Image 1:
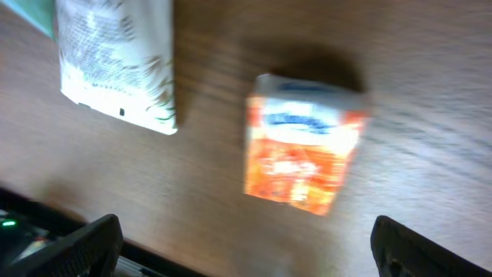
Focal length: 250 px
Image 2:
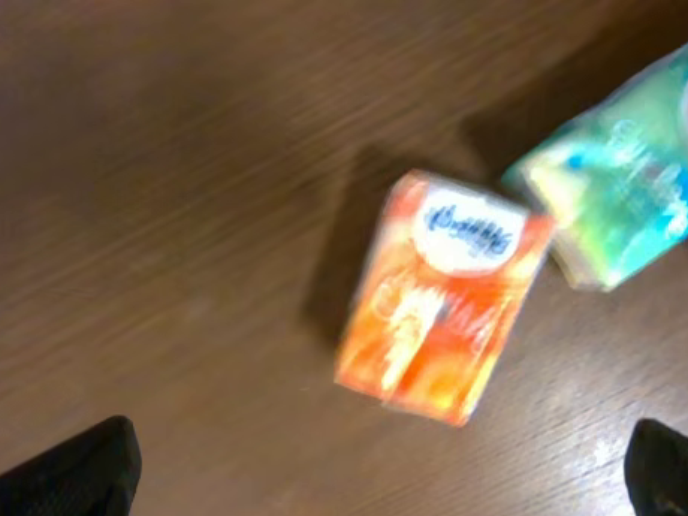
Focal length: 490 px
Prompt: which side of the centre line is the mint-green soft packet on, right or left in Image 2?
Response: right

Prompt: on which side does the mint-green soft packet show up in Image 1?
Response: left

